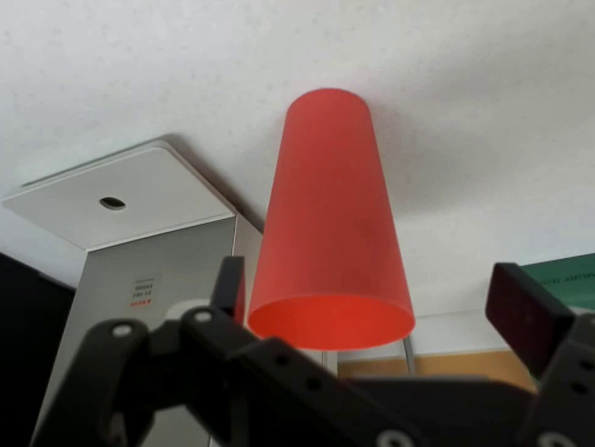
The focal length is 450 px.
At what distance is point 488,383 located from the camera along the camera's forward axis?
98 millimetres

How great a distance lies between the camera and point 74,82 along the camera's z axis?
0.296m

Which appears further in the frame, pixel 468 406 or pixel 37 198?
pixel 37 198

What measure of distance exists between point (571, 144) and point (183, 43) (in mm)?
276

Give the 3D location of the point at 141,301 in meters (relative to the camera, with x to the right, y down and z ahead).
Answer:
(-0.135, 0.067, 0.390)

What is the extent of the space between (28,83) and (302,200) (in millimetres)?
211

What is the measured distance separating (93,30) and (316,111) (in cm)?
13.9

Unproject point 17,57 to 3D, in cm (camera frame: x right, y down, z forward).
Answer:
(-17.6, -10.4, 28.1)

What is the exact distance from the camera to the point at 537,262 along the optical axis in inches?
19.18

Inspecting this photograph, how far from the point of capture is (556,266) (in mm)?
476

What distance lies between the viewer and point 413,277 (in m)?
0.532

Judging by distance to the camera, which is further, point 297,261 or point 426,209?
point 426,209

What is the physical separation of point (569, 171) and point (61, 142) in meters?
0.394

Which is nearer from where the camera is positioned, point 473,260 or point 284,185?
point 284,185

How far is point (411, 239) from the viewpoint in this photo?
45.7 centimetres

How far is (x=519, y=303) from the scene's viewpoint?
0.464 ft

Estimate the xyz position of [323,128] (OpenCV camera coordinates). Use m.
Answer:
(0.015, -0.056, 0.267)

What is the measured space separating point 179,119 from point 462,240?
0.295 m

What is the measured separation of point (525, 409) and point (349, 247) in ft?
0.401

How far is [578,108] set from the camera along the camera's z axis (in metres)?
0.304

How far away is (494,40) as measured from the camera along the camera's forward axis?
0.859ft

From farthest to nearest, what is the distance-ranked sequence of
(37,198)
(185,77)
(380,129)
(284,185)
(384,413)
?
(37,198), (380,129), (185,77), (284,185), (384,413)

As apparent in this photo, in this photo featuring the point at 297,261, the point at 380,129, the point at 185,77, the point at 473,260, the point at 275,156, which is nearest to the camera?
the point at 297,261
